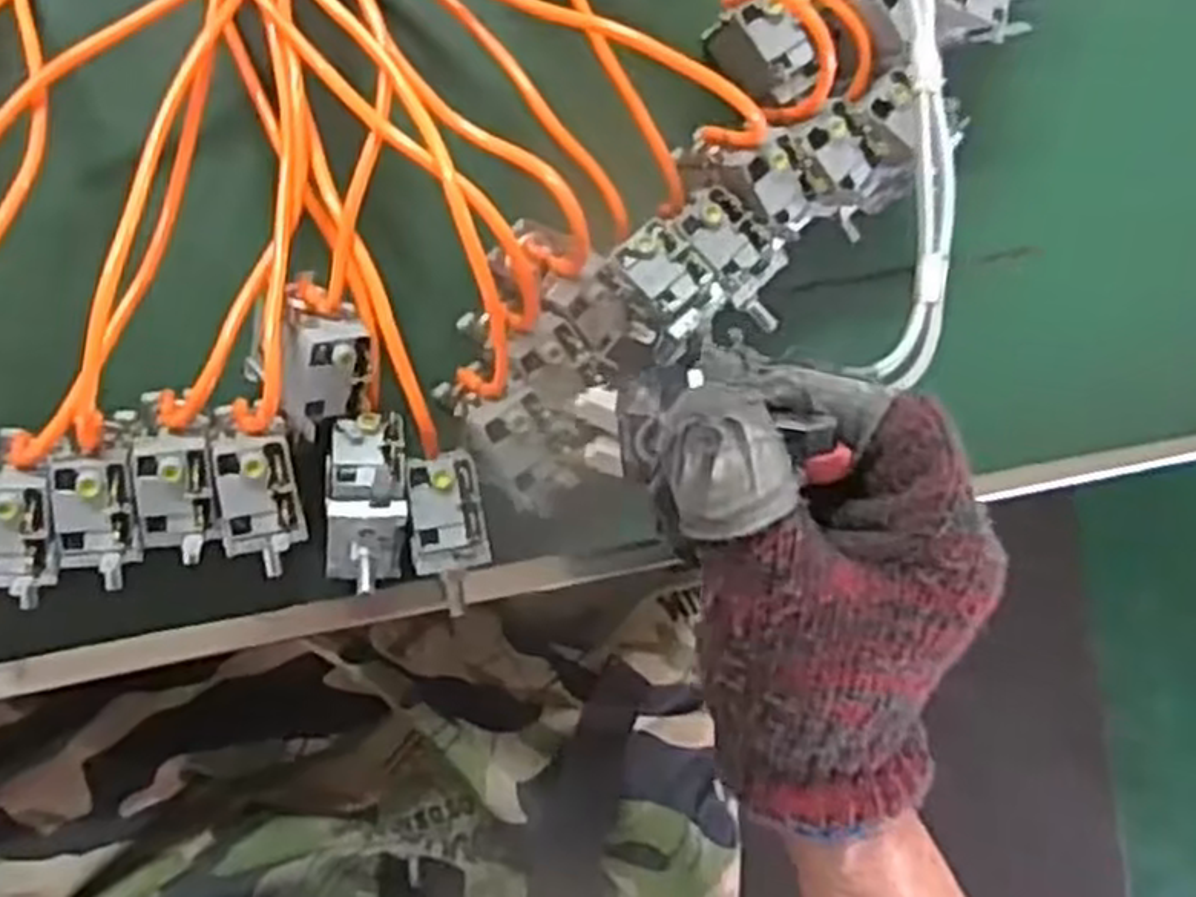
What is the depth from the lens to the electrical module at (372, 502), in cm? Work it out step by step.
Edge pixels: (363, 414), (367, 593)
Actual size across the line of sight ≈ 5.8 cm
Apparent size = √((367 - 363)² + (593 - 414)²) = 179 px
Focal length ≈ 1090 px
Depth = focal length × actual size / apparent size = 1090 × 5.8 / 179 = 35.3 cm
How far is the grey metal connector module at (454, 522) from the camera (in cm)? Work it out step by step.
Edge pixels: (433, 457), (460, 614)
Actual size across the line of sight ≈ 5.3 cm
Apparent size = √((460 - 433)² + (614 - 457)²) = 159 px
Depth = focal length × actual size / apparent size = 1090 × 5.3 / 159 = 36.3 cm
